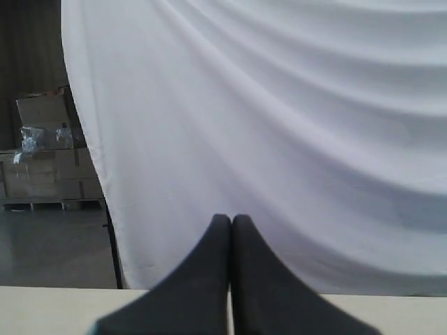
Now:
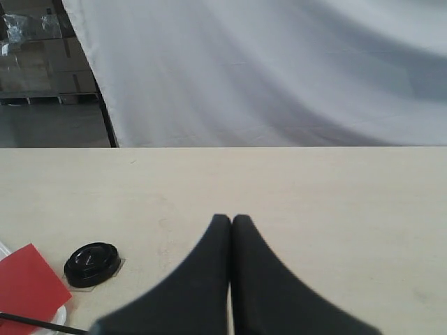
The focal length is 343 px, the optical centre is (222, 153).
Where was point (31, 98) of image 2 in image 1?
[34, 204]
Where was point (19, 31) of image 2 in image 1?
[33, 141]
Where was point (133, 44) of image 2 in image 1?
[144, 174]
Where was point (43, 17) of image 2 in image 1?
[58, 130]
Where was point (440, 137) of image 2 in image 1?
[432, 267]
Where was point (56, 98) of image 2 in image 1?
[59, 204]
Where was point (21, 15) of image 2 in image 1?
[37, 127]
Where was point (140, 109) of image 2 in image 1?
[145, 232]
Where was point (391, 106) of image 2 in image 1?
[382, 236]
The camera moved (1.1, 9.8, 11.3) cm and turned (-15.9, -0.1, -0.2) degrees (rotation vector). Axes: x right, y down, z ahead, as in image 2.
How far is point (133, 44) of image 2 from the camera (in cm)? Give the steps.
Same point in image 1: (144, 174)
Lens distortion: small
Corrected for the turn = (144, 174) rotated by (15.9, 0.1, 0.2) degrees = (143, 77)
Parallax in y = 77 - 44 = 33 px
Pixels from centre = 77 - 153 = -76 px
Depth = (focal length * move down - pixels from centre * move ahead) / parallax = (343 * 9.8 - (-76) * 11.3) / 33 = (3361.4 - (-858.8)) / 33 = 4220.2 / 33 = 127.9 cm
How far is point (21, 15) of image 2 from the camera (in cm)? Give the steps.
Same point in image 1: (37, 127)
Lens distortion: small
Corrected for the turn = (37, 127) rotated by (15.9, 0.1, 0.2) degrees = (26, 26)
Parallax in y = 26 - 15 = 11 px
Pixels from centre = 26 - 153 = -127 px
Depth = (focal length * move down - pixels from centre * move ahead) / parallax = (343 * 9.8 - (-127) * 11.3) / 11 = (3361.4 - (-1435.1)) / 11 = 4796.5 / 11 = 436.0 cm
